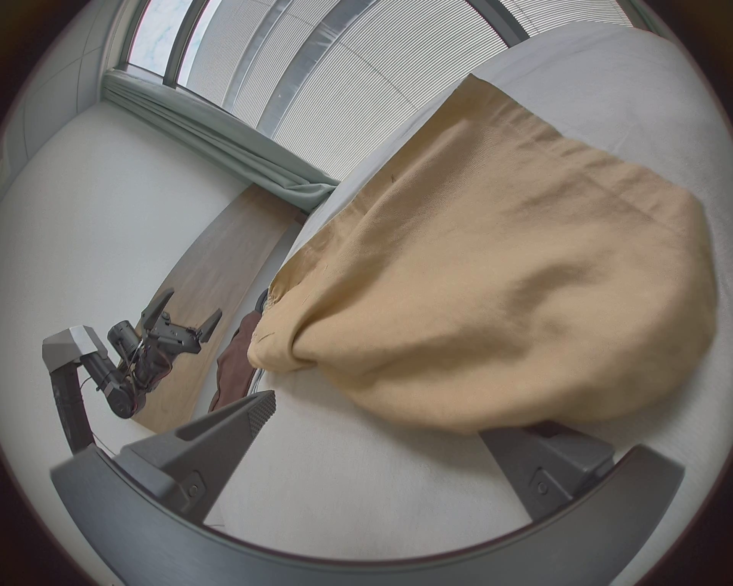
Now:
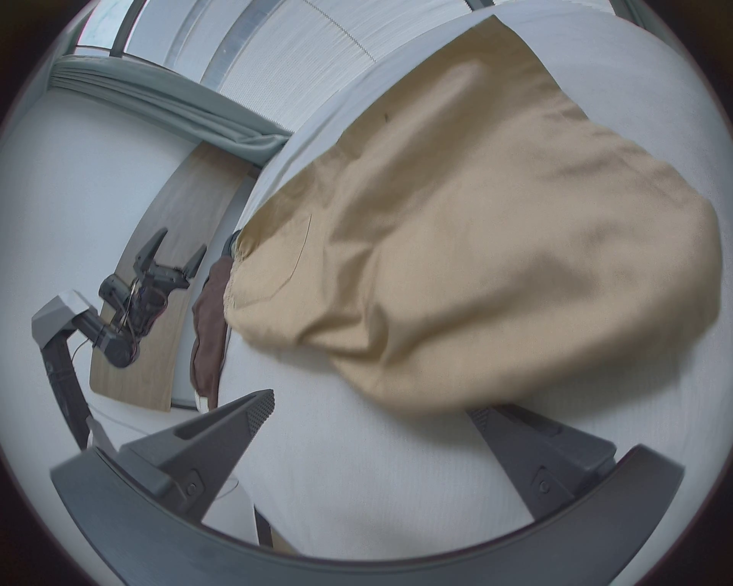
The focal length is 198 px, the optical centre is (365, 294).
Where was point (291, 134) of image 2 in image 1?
[338, 183]
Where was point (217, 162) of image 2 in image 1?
[265, 205]
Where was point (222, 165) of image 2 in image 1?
[270, 209]
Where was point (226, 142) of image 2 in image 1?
[275, 188]
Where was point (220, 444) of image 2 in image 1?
on the gripper
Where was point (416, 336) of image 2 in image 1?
moved
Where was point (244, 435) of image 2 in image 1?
on the gripper
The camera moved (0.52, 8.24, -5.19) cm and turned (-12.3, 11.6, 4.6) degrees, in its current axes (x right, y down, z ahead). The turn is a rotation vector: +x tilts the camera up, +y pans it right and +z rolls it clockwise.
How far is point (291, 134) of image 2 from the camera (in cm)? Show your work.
In image 1: (338, 183)
Lens distortion: too large to triangulate
Estimated depth ≈ 94.0 cm
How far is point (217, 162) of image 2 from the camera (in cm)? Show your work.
In image 1: (265, 205)
Lens distortion: too large to triangulate
Estimated depth ≈ 89.9 cm
